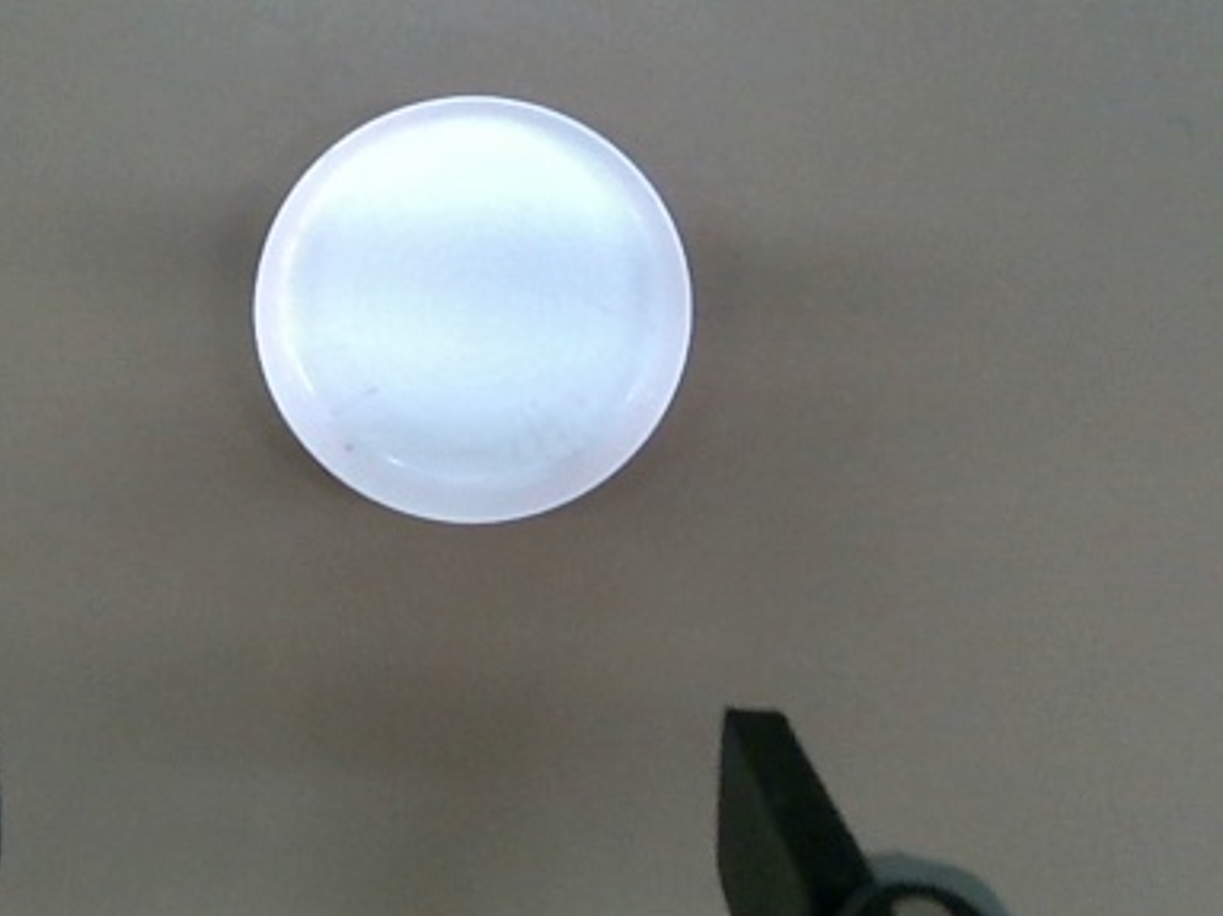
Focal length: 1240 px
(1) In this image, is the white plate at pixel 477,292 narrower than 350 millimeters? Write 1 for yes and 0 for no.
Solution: 1
